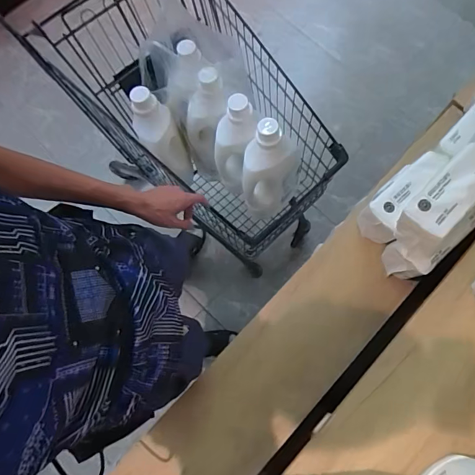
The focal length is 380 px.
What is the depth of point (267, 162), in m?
0.88
